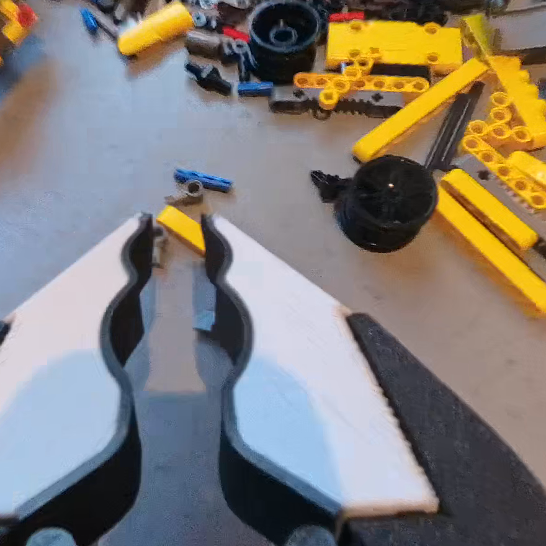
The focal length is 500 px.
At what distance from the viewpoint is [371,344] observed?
9.5 cm

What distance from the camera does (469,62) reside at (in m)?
0.232

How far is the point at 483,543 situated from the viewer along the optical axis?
6.6 cm

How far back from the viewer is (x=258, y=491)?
7.2 cm

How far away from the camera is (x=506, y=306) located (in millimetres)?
199

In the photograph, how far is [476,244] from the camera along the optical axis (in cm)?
19.9

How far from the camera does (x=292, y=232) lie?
0.203m
